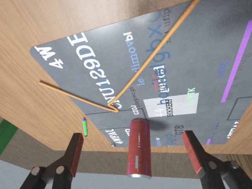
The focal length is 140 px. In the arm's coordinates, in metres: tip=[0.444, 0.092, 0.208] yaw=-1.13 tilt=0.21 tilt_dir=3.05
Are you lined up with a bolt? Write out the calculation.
Bolt: pixel (113, 144)
Going straight down, the gripper lands at: (137, 48)
Offset right in the picture ~ -0.055 m
Offset up in the picture ~ -0.377 m
Picture right, in the arm's axes = (cos(yaw), sin(yaw)) = (cos(-1.13), sin(-1.13)) = (0.427, -0.904)
Picture up, in the arm's axes = (-sin(yaw), cos(yaw)) = (0.904, 0.427)
Move = offset right * picture right + offset up * picture up = -0.055 * (0.427, -0.904) + (-0.377) * (0.904, 0.427) = (-0.364, -0.111) m
New position = tip + move = (0.444, 0.092) + (-0.364, -0.111) = (0.080, -0.019) m
Length of the move = sqrt((-0.364)**2 + (-0.111)**2) = 0.381 m
Lined up (within 0.02 m)? 0.381 >= 0.02, so no
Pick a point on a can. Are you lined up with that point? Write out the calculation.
Can: pixel (139, 151)
Going straight down, the gripper lands at: (137, 48)
Offset right in the picture ~ 0.024 m
Offset up in the picture ~ -0.196 m
Picture right, in the arm's axes = (cos(yaw), sin(yaw)) = (cos(-1.13), sin(-1.13)) = (0.427, -0.904)
Picture up, in the arm's axes = (-sin(yaw), cos(yaw)) = (0.904, 0.427)
Move = offset right * picture right + offset up * picture up = 0.024 * (0.427, -0.904) + (-0.196) * (0.904, 0.427) = (-0.167, -0.105) m
New position = tip + move = (0.444, 0.092) + (-0.167, -0.105) = (0.277, -0.013) m
Length of the move = sqrt((-0.167)**2 + (-0.105)**2) = 0.197 m
Lined up (within 0.02 m)? 0.197 >= 0.02, so no
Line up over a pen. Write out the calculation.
Pen: pixel (84, 127)
Going straight down, the gripper lands at: (137, 48)
Offset right in the picture ~ -0.134 m
Offset up in the picture ~ -0.261 m
Picture right, in the arm's axes = (cos(yaw), sin(yaw)) = (cos(-1.13), sin(-1.13)) = (0.427, -0.904)
Picture up, in the arm's axes = (-sin(yaw), cos(yaw)) = (0.904, 0.427)
Move = offset right * picture right + offset up * picture up = -0.134 * (0.427, -0.904) + (-0.261) * (0.904, 0.427) = (-0.293, 0.010) m
New position = tip + move = (0.444, 0.092) + (-0.293, 0.010) = (0.151, 0.102) m
Length of the move = sqrt((-0.293)**2 + 0.010**2) = 0.293 m
Lined up to begin with (within 0.02 m)? 0.293 >= 0.02, so no
